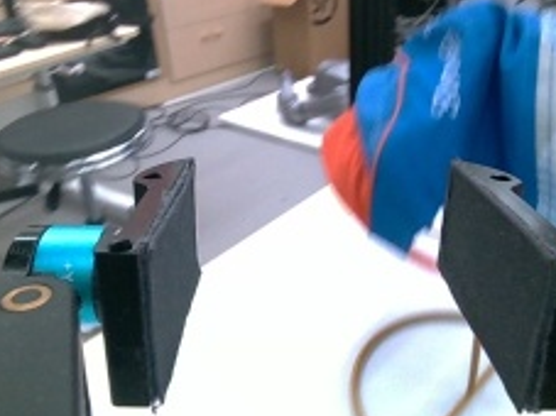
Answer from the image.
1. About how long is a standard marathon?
About 42.2 kilometres
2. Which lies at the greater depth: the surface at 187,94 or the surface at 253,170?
The surface at 187,94.
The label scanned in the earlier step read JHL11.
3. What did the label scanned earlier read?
The label read JHL11.
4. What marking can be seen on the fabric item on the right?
It has a pale, blurry emblem on it.
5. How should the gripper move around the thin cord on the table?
Carefully, without snagging or pulling it
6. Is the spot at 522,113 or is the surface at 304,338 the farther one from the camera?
The surface at 304,338.
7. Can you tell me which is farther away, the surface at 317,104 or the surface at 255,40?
The surface at 255,40.
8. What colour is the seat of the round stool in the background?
Black
